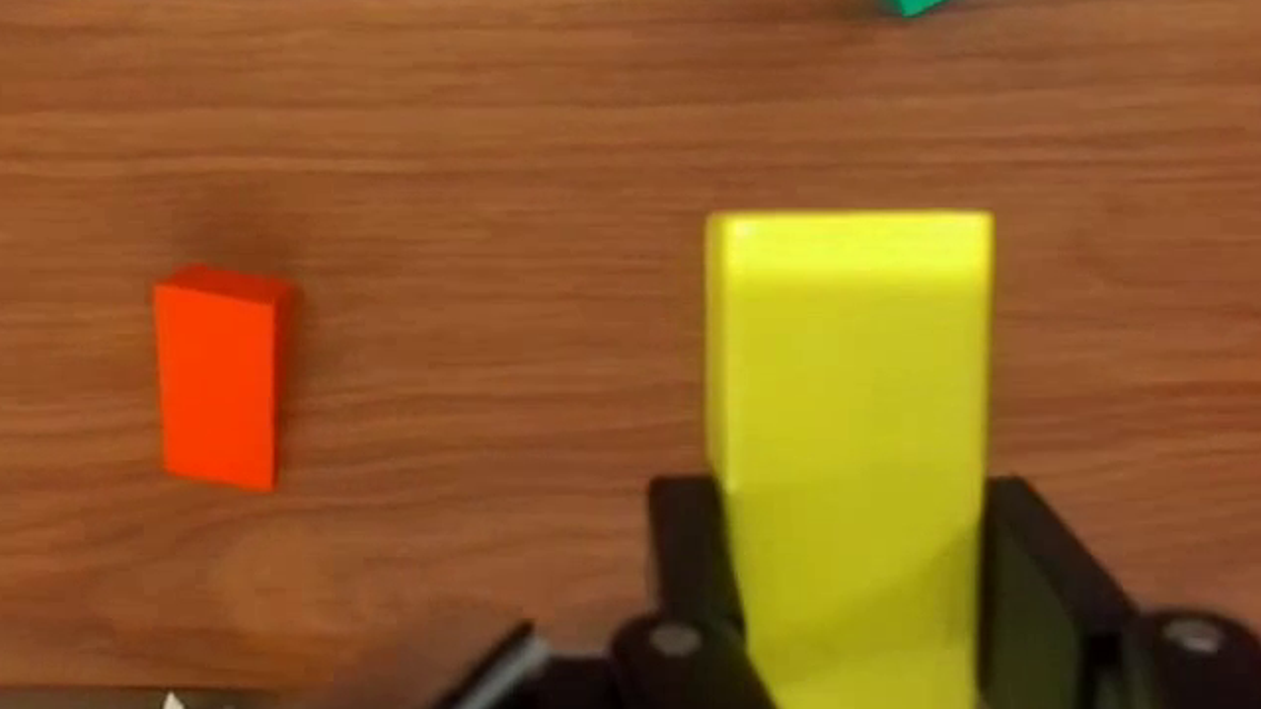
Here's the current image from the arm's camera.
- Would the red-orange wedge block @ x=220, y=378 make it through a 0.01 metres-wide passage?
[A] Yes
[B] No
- B
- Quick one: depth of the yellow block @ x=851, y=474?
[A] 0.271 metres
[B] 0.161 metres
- B
